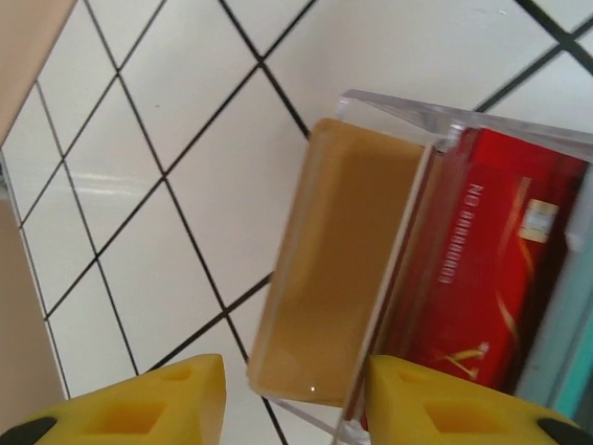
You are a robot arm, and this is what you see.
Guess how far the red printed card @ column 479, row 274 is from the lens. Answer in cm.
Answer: Approx. 10.9 cm
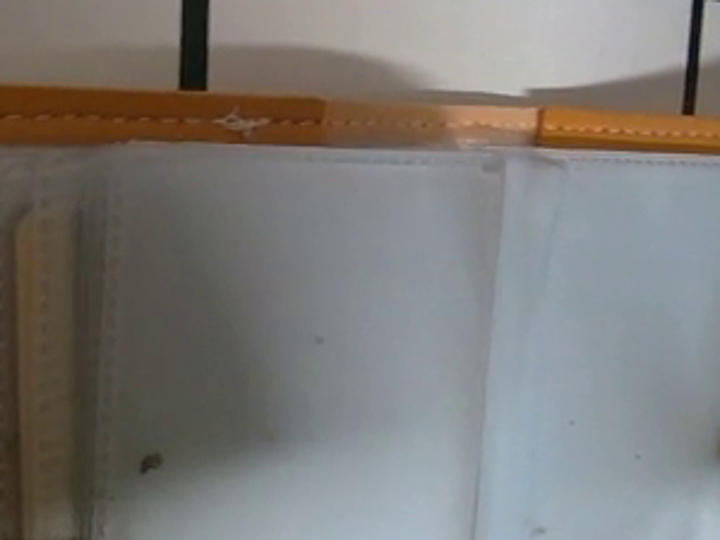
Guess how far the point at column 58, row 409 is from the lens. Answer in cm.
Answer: Approx. 9.4 cm
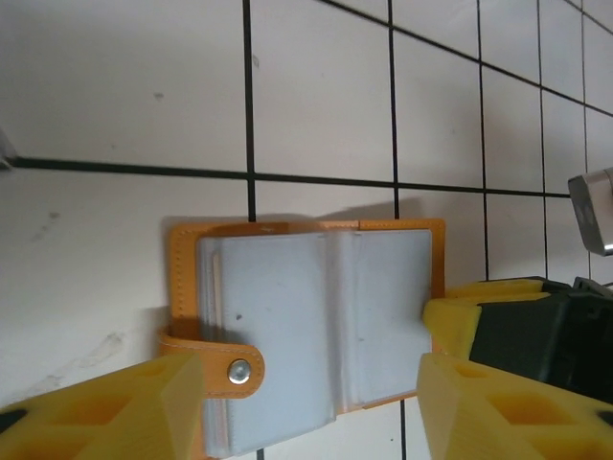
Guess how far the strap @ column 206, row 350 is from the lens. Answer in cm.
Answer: Approx. 14.7 cm
